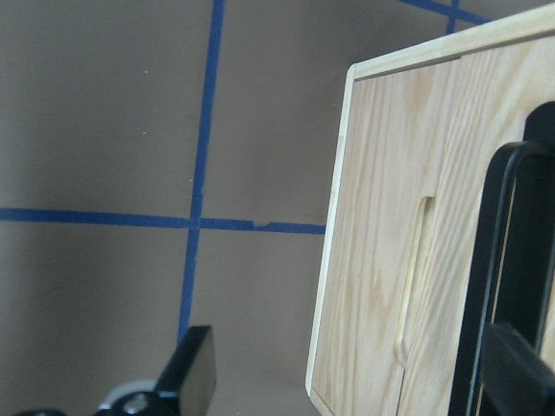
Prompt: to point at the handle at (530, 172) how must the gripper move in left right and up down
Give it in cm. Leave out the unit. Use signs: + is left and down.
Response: (-9.4, -5.2)

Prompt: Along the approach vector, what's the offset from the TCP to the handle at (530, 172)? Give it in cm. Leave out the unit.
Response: 7.8

